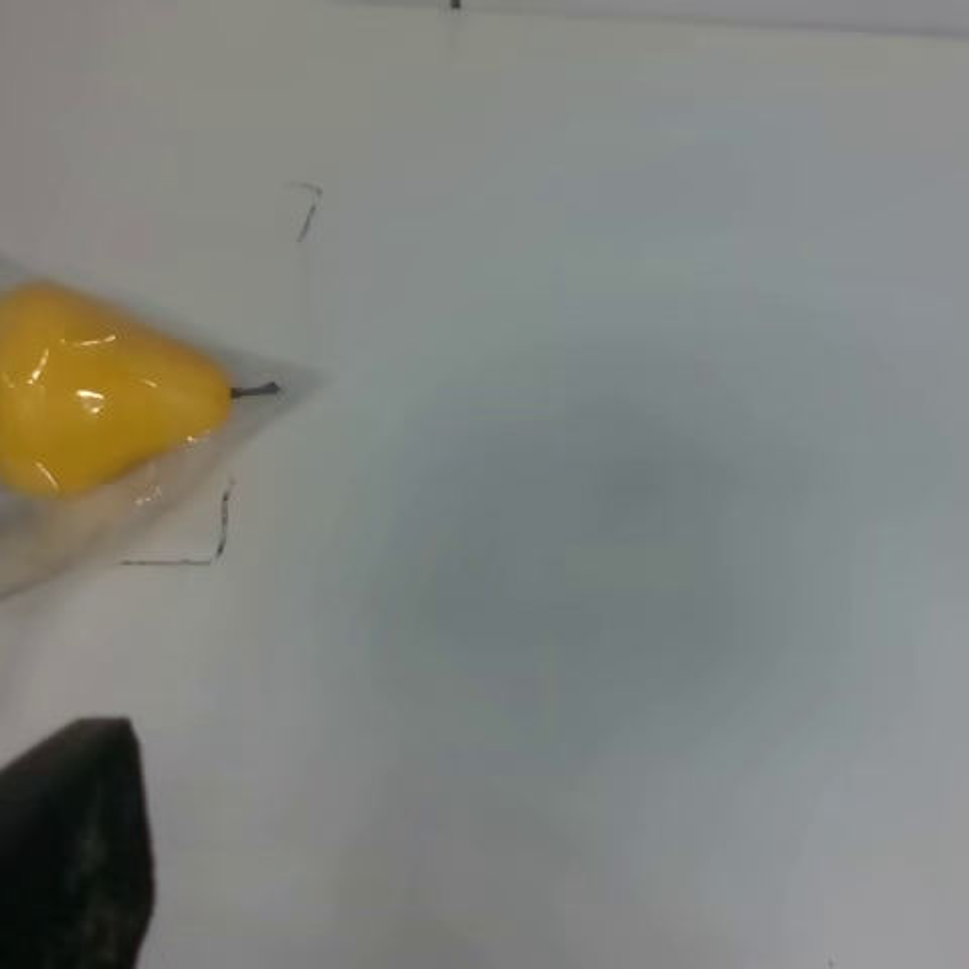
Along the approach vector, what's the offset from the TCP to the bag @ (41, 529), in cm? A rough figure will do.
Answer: About 33 cm along the axis.
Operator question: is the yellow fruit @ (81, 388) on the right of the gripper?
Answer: no
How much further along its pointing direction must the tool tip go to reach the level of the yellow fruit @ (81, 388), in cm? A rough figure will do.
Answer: 32 cm.
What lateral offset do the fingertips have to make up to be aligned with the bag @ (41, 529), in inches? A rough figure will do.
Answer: Should be 8 in to the left.
